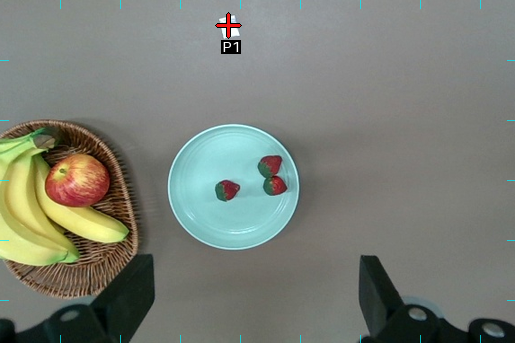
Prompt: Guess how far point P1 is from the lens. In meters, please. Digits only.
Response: 0.512

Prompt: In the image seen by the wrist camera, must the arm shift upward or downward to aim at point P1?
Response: up

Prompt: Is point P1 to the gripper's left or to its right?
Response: left

